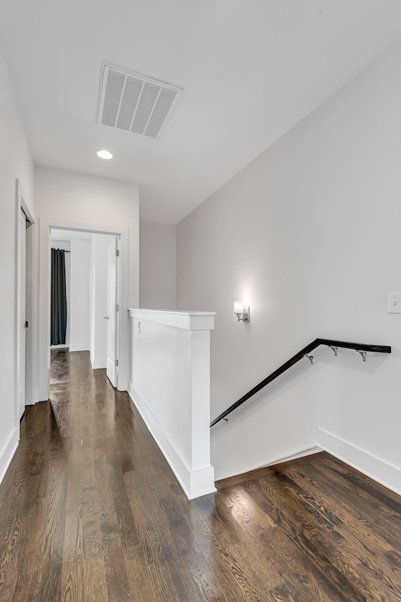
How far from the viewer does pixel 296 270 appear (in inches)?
98.3

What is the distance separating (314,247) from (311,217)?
9.5 inches

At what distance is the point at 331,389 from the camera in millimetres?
2150

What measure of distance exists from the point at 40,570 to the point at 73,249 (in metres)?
6.57

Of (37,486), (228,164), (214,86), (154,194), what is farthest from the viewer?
(154,194)

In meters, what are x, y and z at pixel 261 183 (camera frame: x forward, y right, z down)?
(2.98, 0.61, -1.17)

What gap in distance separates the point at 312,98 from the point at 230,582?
283cm

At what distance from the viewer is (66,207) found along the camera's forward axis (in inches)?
133

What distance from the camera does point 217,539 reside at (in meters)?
1.30

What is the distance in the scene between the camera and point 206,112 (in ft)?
7.80

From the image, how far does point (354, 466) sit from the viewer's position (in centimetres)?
192

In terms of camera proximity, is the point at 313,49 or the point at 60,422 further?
the point at 60,422

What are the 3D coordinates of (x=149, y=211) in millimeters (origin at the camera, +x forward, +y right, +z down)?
(4879, -832, -1454)

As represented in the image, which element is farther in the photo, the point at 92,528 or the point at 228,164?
the point at 228,164

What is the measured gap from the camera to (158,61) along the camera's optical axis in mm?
1883

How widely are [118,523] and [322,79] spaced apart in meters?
2.88

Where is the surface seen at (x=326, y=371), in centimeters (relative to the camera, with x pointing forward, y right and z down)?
(220, 93, 52)

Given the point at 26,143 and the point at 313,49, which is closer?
the point at 313,49

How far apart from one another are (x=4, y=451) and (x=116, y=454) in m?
0.69

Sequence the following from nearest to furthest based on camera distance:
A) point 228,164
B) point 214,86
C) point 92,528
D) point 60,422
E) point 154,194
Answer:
point 92,528
point 214,86
point 60,422
point 228,164
point 154,194

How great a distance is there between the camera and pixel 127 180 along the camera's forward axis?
368cm

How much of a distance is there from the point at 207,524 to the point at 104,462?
891 mm

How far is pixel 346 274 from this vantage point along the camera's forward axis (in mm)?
2039
